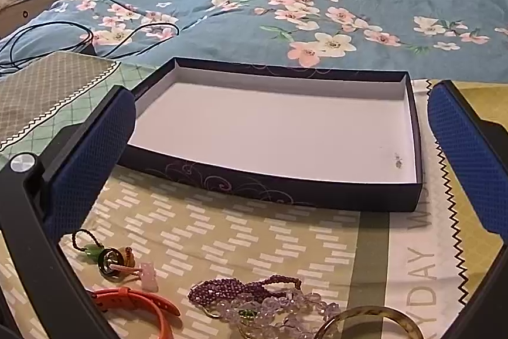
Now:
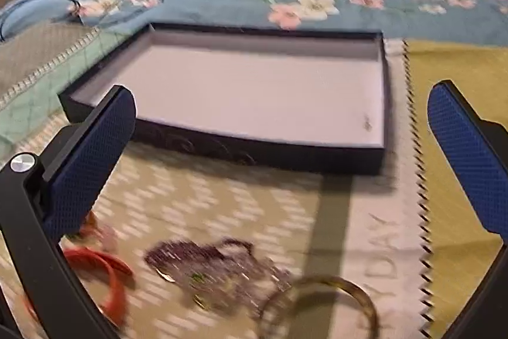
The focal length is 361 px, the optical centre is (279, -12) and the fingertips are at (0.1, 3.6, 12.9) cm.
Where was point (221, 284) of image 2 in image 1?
[269, 319]
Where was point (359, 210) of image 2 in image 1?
[397, 245]
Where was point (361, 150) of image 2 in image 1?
[395, 188]
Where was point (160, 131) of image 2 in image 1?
[194, 170]
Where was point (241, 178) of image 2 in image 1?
[280, 217]
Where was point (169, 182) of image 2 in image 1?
[206, 221]
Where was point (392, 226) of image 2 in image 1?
[429, 258]
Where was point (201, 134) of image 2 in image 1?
[236, 173]
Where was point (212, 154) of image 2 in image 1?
[249, 193]
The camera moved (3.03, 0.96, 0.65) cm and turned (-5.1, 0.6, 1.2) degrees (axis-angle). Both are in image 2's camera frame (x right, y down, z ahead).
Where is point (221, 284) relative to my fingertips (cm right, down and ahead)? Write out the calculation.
In image 1: (269, 319)
Lens distortion: too large to triangulate
Depth by eye: about 15.6 cm
Right of the camera: about -3.4 cm
Down from the camera: about 17.4 cm
From the fingertips = (right, down, depth) - fingertips = (-3.4, 17.4, 15.6) - (0.1, 3.6, 12.9) = (-3.5, 13.8, 2.7) cm
Between the fingers? no
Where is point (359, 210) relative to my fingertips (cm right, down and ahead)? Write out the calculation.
In image 1: (397, 245)
Lens distortion: too large to triangulate
Depth by eye: about 20.6 cm
Right of the camera: about 5.4 cm
Down from the camera: about 15.0 cm
From the fingertips = (right, down, depth) - fingertips = (5.4, 15.0, 20.6) - (0.1, 3.6, 12.9) = (5.3, 11.4, 7.7) cm
Between the fingers? no
